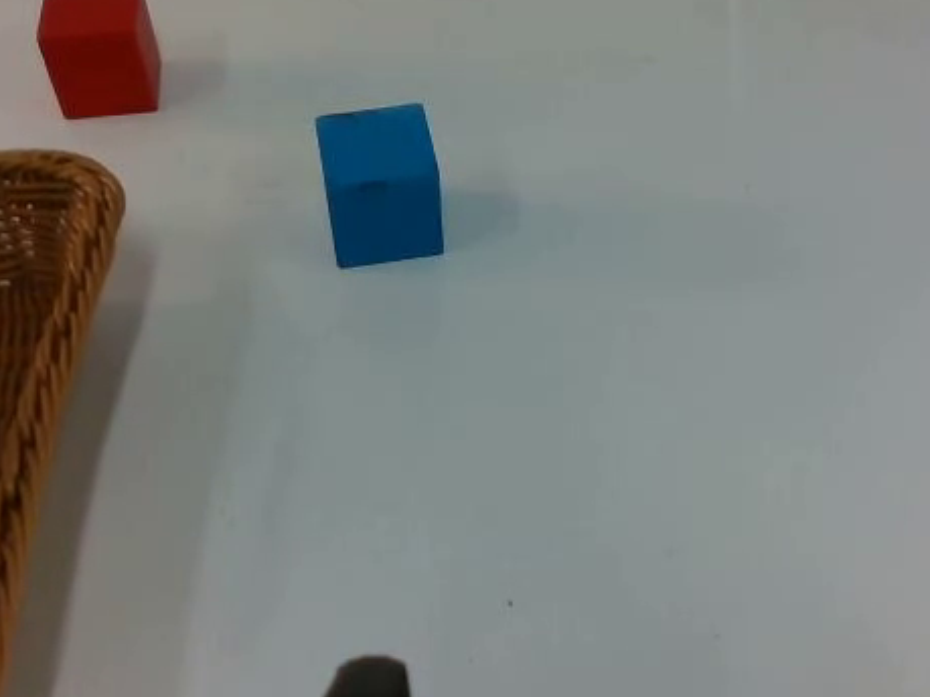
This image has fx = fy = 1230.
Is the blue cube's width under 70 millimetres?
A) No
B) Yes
B)

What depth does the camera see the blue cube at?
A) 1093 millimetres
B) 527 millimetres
B)

